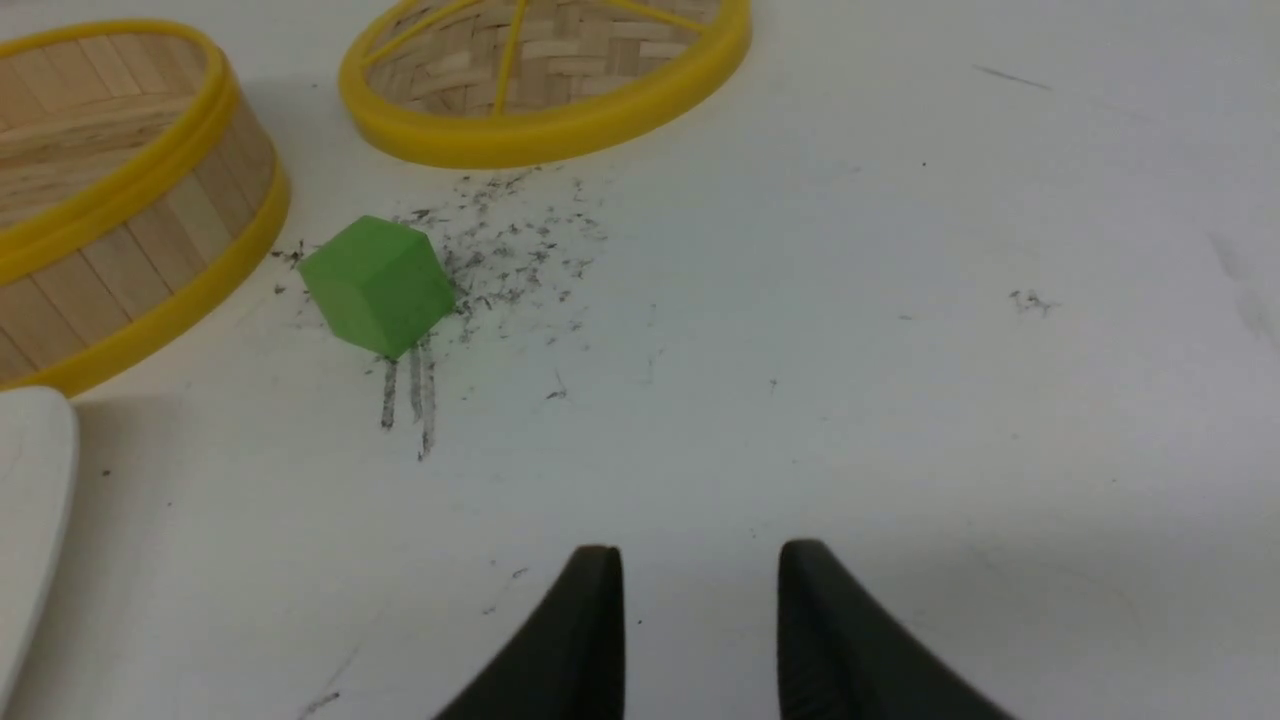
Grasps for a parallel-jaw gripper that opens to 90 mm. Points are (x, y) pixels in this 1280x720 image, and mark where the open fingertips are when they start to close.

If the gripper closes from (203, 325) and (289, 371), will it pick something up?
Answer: No

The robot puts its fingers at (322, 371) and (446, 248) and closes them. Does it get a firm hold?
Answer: Yes

